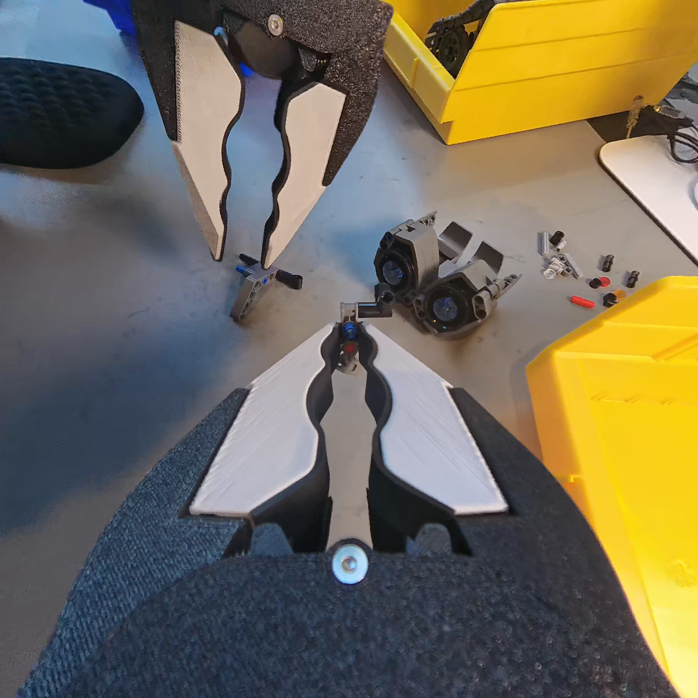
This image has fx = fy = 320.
**what depth is pixel (351, 189) at
Report lengths in cm. Round it.**
The depth is 29 cm.

**which is nearer, the yellow bin located at (632, 450) or pixel (462, 195)**
The closer one is the yellow bin located at (632, 450).

**For this photo, is pixel (677, 442) or pixel (619, 22) closer to the camera?**
Closer: pixel (677, 442)

**Can you tell how far pixel (533, 257) is from the camera (cm)? Round it.**
26 cm, roughly.

**How far away does pixel (544, 294) sit from the point where this was shot (cm)? Round it.**
24 cm.

